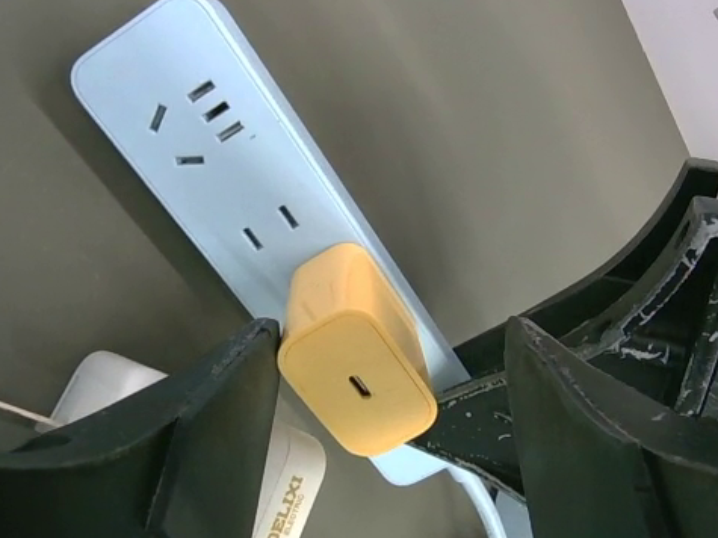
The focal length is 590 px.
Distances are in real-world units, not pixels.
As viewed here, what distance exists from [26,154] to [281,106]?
0.072 meters

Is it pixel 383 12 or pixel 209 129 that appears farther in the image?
pixel 383 12

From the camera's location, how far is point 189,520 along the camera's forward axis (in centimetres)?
8.7

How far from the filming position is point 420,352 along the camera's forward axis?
0.164 m

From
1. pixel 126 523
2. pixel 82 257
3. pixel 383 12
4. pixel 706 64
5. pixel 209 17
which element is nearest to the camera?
pixel 126 523

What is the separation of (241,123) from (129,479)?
0.110 meters

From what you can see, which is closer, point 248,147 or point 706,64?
point 248,147

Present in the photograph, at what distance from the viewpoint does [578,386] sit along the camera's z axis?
3.77 inches

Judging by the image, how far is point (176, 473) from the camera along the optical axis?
0.082 m

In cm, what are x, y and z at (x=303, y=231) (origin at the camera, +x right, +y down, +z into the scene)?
(-1.6, -1.1, 17.0)

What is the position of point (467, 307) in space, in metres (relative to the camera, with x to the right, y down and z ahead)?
(0.049, 0.017, 0.263)

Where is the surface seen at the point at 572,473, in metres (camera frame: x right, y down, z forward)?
(0.033, 0.032, 0.091)

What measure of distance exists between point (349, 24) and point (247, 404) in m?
0.166

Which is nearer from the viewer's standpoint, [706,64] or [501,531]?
[501,531]

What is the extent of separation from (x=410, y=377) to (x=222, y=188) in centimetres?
7.3

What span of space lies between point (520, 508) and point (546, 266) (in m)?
0.115

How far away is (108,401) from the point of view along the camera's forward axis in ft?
0.533

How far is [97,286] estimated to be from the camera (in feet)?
0.579

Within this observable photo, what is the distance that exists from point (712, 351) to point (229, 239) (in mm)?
127

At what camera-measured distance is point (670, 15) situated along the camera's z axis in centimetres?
38.2

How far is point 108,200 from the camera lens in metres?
0.178

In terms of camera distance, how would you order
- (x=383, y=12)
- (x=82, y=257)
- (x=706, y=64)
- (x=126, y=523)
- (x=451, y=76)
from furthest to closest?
1. (x=706, y=64)
2. (x=451, y=76)
3. (x=383, y=12)
4. (x=82, y=257)
5. (x=126, y=523)

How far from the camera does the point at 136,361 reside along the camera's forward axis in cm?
18.3
